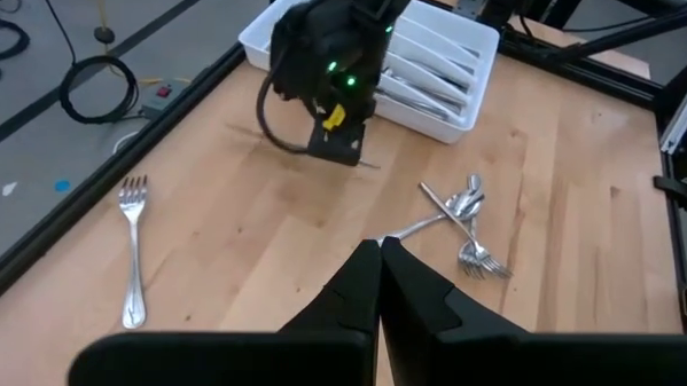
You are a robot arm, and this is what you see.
[request] Of the point at (539, 9) and the point at (518, 289), which one is farther from the camera?
[reply] point at (539, 9)
[request] Length of the straight line joining the point at (539, 9) and the point at (38, 125)? (in cm)
[reply] 190.9
[request] What's the z-distance of the point at (529, 190) from the camera? (in cm)
[reply] 55.3
[request] What's the z-distance of the point at (379, 380) from the camera? (in cm)
[reply] 37.7
